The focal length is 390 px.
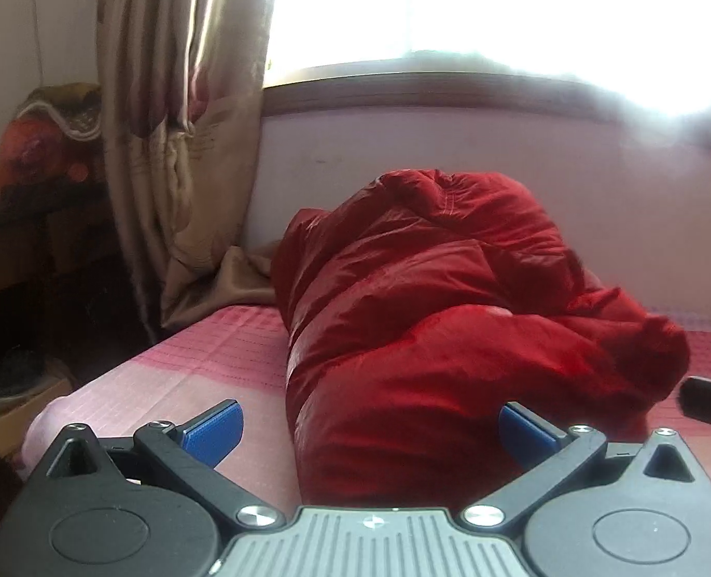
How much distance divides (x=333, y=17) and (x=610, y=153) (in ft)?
2.045

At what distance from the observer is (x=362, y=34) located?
0.693 metres

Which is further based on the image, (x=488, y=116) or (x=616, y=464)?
(x=488, y=116)

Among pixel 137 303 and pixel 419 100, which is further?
pixel 137 303

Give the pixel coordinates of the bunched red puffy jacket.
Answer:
(429, 329)

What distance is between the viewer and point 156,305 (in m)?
0.855

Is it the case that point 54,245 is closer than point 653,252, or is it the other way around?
point 653,252

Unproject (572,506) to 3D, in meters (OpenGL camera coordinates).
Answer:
(0.039, -0.039, -0.055)

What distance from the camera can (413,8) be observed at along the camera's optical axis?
63.7cm

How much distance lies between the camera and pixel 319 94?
0.692 meters

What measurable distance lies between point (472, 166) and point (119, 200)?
0.753 metres

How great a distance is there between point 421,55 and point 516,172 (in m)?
0.304

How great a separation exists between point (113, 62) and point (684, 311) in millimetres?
1301

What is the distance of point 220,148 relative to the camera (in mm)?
740

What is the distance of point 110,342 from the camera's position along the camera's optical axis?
0.834 metres

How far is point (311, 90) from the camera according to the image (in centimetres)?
69.6

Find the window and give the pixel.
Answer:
(481, 18)

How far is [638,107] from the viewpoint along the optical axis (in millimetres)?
475

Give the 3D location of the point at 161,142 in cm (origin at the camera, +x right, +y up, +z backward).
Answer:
(-37.7, 28.7, -65.4)
